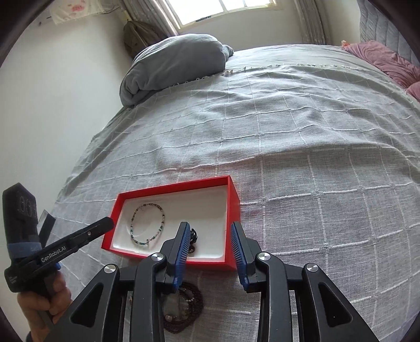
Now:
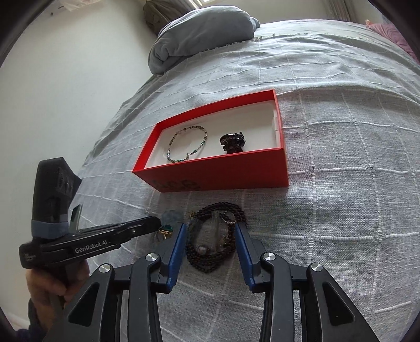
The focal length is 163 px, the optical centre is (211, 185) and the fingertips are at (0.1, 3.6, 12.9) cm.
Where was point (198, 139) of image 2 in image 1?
[157, 220]
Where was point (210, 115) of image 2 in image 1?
[167, 194]
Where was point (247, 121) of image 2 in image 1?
[201, 208]
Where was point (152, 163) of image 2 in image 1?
[118, 237]
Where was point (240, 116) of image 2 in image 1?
[196, 200]
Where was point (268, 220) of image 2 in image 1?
[221, 299]
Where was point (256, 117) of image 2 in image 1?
[210, 204]
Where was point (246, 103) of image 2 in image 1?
[201, 187]
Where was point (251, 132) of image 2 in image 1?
[204, 224]
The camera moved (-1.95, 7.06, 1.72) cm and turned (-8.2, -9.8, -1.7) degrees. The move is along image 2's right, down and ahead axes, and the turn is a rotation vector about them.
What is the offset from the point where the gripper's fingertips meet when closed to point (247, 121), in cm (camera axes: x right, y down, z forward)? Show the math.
In image 1: (201, 208)
Lens distortion: too large to triangulate
Depth by eye ~ 16.1 cm
Right of the camera ~ 3.9 cm
Down from the camera ~ -6.8 cm
From the fingertips = (right, down, depth) - fingertips = (3.9, -6.8, 16.1) - (0.1, 3.6, 12.9) = (3.8, -10.4, 3.2) cm
Between the fingers? no
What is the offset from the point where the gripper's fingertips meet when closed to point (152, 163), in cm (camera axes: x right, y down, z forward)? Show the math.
In image 1: (118, 237)
Lens distortion: too large to triangulate
Depth by eye ~ 20.9 cm
Right of the camera ~ -8.0 cm
Down from the camera ~ -3.0 cm
From the fingertips = (right, down, depth) - fingertips = (-8.0, -3.0, 20.9) - (0.1, 3.6, 12.9) = (-8.1, -6.6, 8.0) cm
Between the fingers? no
